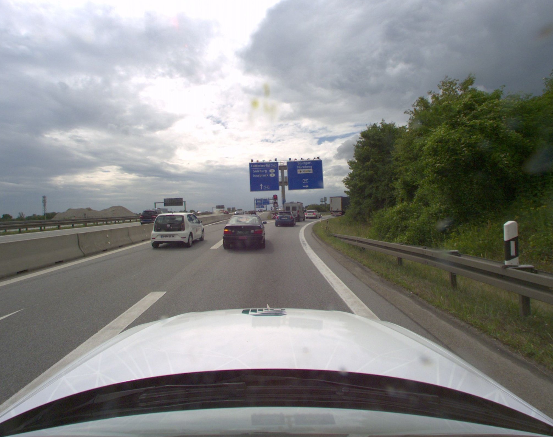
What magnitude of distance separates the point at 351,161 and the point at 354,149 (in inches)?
45.4

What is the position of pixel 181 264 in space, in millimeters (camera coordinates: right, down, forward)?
(-2722, 1295, 7432)

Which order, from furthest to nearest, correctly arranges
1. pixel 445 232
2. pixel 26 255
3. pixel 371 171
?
1. pixel 371 171
2. pixel 445 232
3. pixel 26 255

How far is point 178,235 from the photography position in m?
9.78

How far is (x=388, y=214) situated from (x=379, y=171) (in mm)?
8419

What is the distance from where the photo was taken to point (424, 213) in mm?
11341

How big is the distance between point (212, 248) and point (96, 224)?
26.8 metres

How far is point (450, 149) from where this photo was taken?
31.6 ft

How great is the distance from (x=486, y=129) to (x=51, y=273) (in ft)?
45.2

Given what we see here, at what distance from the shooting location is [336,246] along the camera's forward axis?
10617mm

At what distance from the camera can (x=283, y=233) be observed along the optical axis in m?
17.5

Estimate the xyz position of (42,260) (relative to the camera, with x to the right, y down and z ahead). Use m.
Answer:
(-6.68, 1.17, 7.21)

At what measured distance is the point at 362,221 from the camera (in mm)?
23504

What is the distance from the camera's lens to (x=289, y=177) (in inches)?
2053

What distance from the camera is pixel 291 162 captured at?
52071 millimetres

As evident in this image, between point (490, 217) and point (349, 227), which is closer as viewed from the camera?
point (490, 217)

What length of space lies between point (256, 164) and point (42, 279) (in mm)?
47226

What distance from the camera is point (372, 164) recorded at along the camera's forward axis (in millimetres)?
22241

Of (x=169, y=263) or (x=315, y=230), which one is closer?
(x=169, y=263)

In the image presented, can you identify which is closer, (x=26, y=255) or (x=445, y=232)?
(x=26, y=255)

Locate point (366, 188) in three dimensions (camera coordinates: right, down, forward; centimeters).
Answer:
(787, -267, 2385)

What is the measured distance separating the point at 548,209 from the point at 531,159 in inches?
108

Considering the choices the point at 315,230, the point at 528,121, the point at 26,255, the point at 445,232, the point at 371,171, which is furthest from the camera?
the point at 371,171
